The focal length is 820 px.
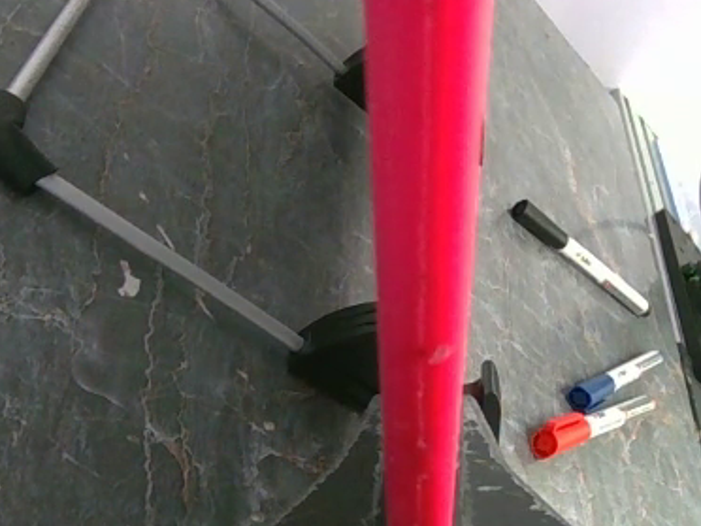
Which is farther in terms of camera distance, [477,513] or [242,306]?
[242,306]

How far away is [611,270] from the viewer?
518mm

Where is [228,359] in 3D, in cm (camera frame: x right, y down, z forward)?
(-3.2, 2.6, 22.4)

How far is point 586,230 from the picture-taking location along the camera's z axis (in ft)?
1.704

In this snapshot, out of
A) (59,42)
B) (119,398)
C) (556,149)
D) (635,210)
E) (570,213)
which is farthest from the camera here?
(635,210)

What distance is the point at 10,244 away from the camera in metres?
0.193

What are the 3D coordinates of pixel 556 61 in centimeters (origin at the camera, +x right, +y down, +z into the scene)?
(17.8, -17.2, 69.4)

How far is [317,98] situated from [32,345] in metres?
0.183

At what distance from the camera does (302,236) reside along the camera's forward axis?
27.9cm

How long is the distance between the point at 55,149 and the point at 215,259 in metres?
0.051

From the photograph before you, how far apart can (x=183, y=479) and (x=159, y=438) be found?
11mm

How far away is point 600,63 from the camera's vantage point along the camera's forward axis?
0.825 metres

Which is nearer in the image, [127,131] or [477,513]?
[477,513]

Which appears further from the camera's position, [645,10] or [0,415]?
[645,10]

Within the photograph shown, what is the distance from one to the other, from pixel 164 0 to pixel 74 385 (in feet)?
0.517

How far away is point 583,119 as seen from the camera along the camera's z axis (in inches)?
26.08

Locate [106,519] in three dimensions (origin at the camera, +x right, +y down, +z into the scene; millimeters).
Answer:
(-51, 54, 174)

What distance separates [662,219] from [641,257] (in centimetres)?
10.2

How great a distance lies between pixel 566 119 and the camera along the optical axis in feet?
2.033

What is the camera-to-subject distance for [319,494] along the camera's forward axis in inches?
3.84

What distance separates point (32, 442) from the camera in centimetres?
17.1

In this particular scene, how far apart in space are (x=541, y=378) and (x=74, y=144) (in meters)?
0.224

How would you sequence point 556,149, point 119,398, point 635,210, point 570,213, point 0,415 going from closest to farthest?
point 0,415 → point 119,398 → point 570,213 → point 556,149 → point 635,210
